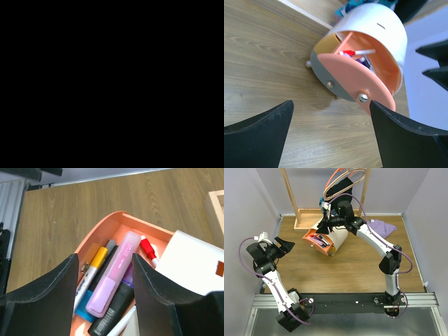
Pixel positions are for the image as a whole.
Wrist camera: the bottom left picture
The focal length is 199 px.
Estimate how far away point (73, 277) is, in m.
0.124
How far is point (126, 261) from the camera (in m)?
0.256
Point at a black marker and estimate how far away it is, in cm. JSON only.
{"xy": [111, 319], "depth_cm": 23.3}
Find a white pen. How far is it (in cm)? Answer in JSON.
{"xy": [114, 334], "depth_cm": 22.4}
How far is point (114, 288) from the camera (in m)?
0.241
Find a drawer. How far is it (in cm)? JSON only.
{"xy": [101, 223], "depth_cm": 24.3}
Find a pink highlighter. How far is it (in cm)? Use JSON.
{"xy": [114, 281], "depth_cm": 24.2}
